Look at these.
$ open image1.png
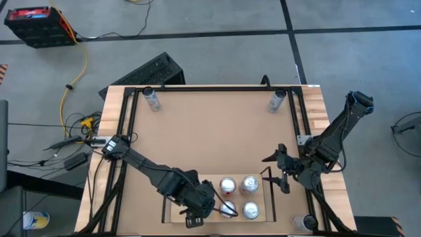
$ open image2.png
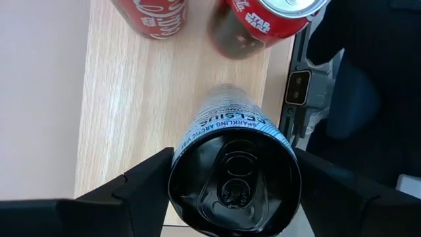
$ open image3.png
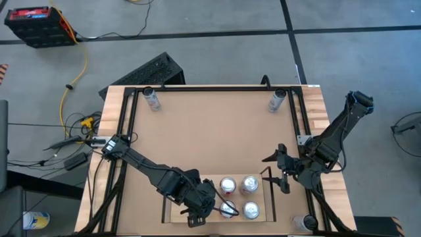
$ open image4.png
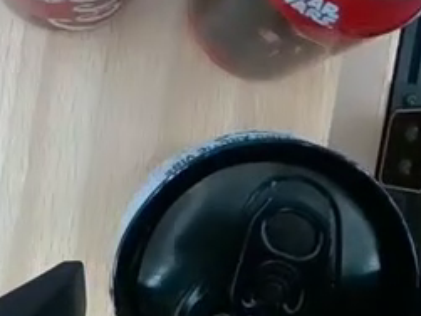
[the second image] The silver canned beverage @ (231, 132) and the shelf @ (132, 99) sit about 18.1 centimetres from each other.
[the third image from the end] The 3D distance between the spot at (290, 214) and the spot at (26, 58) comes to 32.4 centimetres.
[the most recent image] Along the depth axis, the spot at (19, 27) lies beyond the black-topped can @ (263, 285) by 14.6 centimetres.
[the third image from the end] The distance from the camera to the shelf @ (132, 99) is 23.3 centimetres.
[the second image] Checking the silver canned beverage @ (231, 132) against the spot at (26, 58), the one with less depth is the silver canned beverage @ (231, 132).
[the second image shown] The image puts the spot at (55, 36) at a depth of 25.5 centimetres.
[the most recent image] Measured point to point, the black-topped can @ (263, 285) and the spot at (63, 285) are 3.4 centimetres apart.
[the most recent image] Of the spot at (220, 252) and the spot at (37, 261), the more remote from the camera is the spot at (37, 261).
